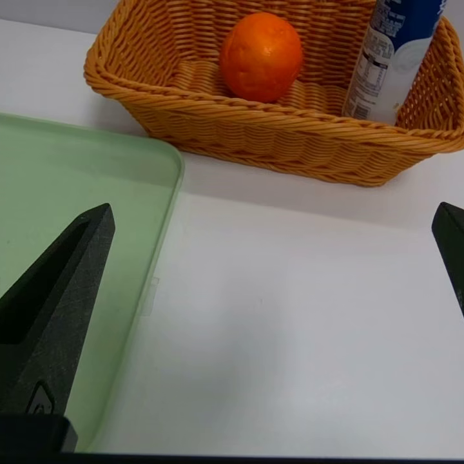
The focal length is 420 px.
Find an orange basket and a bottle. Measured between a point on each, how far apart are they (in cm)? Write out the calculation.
Orange basket: pixel (151, 66), depth: about 39.3 cm
Bottle: pixel (400, 39), depth: about 30.2 cm
Offset across the image: about 20.0 cm
Depth offset = 39.3 - 30.2 = 9.1 cm
Distance = sqrt(offset across the image^2 + depth offset^2) = sqrt(20.0^2 + 9.1^2) = 22.0 cm
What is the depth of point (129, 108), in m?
0.316
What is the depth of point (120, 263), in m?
0.311
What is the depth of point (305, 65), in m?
0.432
